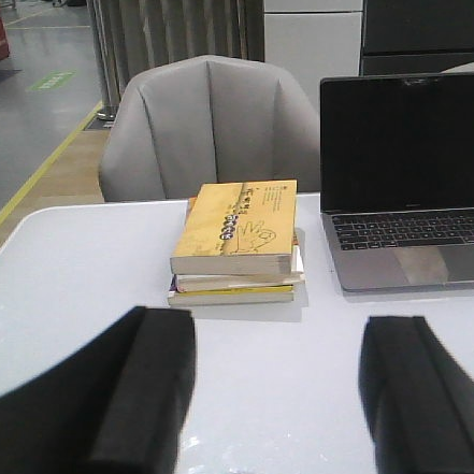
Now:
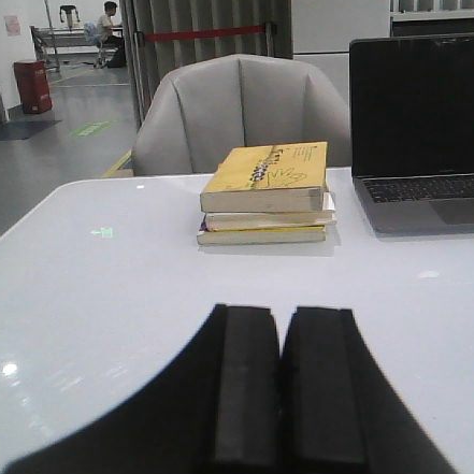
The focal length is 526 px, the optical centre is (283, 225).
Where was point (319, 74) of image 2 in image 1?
[290, 80]
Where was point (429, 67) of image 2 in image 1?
[398, 106]
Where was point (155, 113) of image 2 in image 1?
[121, 123]
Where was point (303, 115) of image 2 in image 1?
[274, 124]
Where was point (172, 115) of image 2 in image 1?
[139, 124]
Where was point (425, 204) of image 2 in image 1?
[390, 254]
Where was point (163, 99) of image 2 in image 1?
[130, 107]
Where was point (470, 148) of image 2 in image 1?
[436, 184]
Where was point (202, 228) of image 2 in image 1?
[172, 288]
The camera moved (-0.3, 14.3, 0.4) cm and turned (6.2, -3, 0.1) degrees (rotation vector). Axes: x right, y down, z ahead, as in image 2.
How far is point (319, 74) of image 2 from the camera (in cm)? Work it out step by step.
In image 1: (290, 80)
Lens distortion: small
With the camera's turn undone = (290, 80) rotated by (-6.2, 3, -0.1) degrees = (317, 139)
Parallax in y = 139 - 74 = 65 px
Pixels from centre = 139 - 225 = -86 px
Depth = (focal length * move down - pixels from centre * move ahead) / parallax = (526 * 14.3 - (-86) * 0.4) / 65 = (7521.8 - (-34.4)) / 65 = 7556.2 / 65 = 116.2 cm
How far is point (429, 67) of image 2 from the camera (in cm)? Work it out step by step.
In image 1: (398, 106)
Lens distortion: small
With the camera's turn undone = (398, 106) rotated by (-6.2, 3, -0.1) degrees = (425, 163)
Parallax in y = 163 - 67 = 96 px
Pixels from centre = 163 - 225 = -62 px
Depth = (focal length * move down - pixels from centre * move ahead) / parallax = (526 * 14.3 - (-62) * 0.4) / 96 = (7521.8 - (-24.8)) / 96 = 7546.6 / 96 = 78.6 cm
